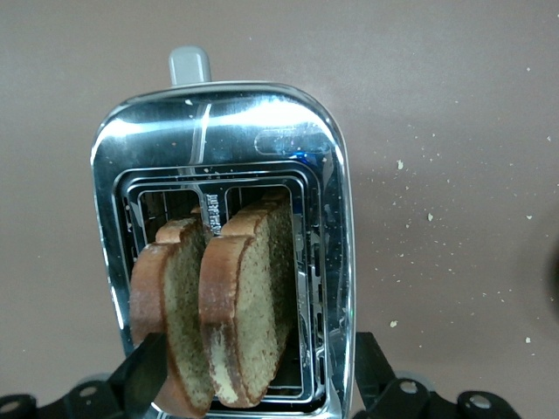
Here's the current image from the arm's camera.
Input: Is the robot's tool lined up with the toaster, allowing 1.7 inches of error? Yes or no?
Output: No
Input: Should the hand be moved left or right to match up with the slice located at (163, 292)?
Output: Left
Input: How far away along the pointing direction is the toaster from the gripper fingertips?
Output: 1.0 inches
